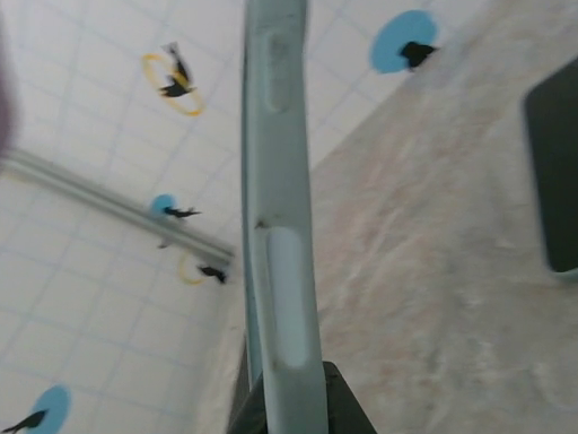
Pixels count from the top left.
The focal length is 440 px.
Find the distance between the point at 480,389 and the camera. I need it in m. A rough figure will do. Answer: Maybe 0.25 m.
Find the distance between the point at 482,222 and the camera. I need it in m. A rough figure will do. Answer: Maybe 0.31 m.
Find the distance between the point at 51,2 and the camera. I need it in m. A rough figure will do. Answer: Maybe 0.56 m.
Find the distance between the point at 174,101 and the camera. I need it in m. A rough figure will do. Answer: Maybe 0.65 m.
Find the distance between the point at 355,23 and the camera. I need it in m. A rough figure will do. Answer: Maybe 0.51 m.
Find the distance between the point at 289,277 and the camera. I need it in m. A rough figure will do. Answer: Maybe 0.07 m.
